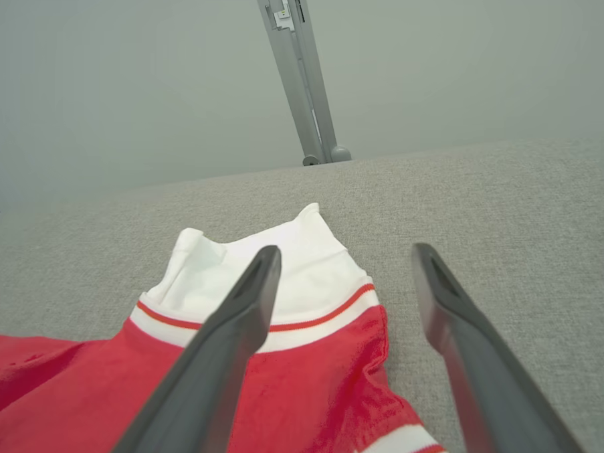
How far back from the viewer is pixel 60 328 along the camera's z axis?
24.7 centimetres

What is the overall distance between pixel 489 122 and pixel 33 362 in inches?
24.15

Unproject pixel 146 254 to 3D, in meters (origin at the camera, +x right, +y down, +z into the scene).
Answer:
(-0.130, 0.024, 0.289)

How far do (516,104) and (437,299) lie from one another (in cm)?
54.5

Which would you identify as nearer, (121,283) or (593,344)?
(593,344)

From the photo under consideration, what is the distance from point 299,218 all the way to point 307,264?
0.052 m

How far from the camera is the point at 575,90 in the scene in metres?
0.448

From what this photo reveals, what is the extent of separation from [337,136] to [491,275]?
18.24 inches

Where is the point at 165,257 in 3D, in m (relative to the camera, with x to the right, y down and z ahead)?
(-0.110, 0.025, 0.278)

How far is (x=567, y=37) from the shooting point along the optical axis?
0.409 meters

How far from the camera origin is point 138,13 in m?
0.520

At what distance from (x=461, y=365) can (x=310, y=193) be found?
23.5 cm

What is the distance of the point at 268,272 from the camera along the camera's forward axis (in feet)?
0.318

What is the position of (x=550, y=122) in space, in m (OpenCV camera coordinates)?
(0.398, -0.167, 0.486)

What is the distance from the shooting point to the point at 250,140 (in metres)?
0.633

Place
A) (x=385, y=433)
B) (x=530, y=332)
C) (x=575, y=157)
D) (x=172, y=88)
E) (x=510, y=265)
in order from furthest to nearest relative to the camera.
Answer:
(x=172, y=88) > (x=575, y=157) > (x=510, y=265) > (x=530, y=332) > (x=385, y=433)

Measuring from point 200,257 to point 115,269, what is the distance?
0.102 m

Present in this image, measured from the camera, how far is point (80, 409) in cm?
17.4

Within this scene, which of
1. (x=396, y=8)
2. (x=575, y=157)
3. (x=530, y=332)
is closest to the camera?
(x=530, y=332)

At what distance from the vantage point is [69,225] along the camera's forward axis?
37.6cm

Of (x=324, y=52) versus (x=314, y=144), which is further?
(x=314, y=144)

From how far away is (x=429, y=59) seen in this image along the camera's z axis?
18.69 inches
